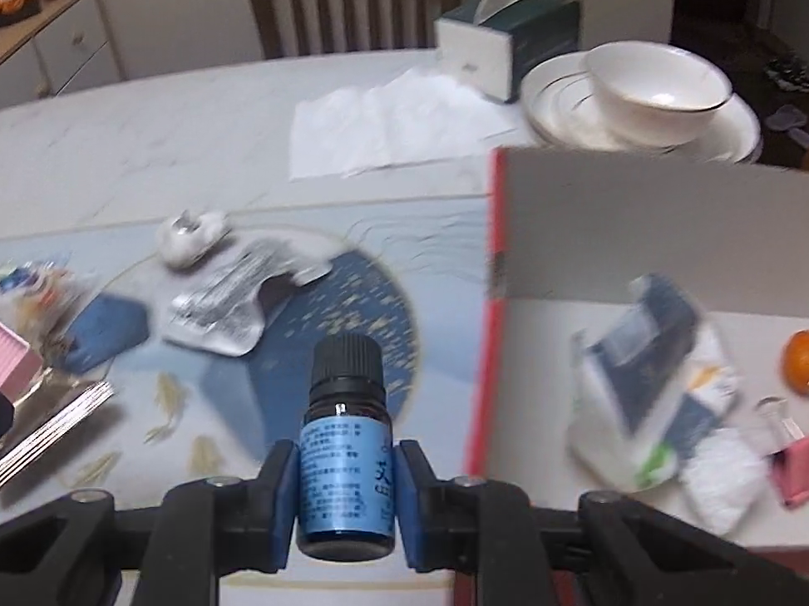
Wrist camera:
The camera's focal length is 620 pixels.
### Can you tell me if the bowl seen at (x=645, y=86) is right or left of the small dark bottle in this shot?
Right.

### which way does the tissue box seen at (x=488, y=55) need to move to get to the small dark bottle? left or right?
Left.

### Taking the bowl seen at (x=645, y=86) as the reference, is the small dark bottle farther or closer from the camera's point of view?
Closer.

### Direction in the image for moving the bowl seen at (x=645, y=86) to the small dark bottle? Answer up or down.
Down.

